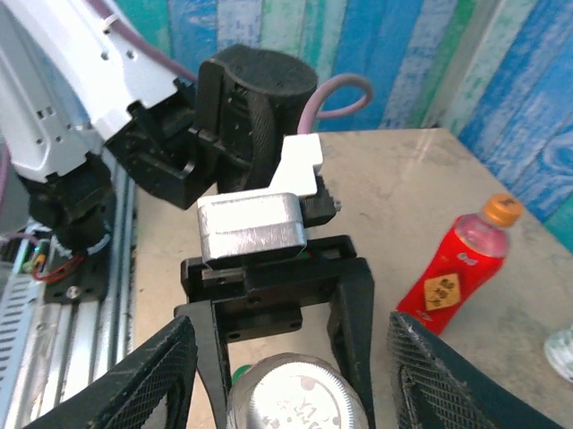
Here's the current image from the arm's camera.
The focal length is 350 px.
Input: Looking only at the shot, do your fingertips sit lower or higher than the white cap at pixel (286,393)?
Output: higher
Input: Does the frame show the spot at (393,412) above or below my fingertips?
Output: below
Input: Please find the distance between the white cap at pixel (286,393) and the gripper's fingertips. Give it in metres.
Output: about 0.016 metres
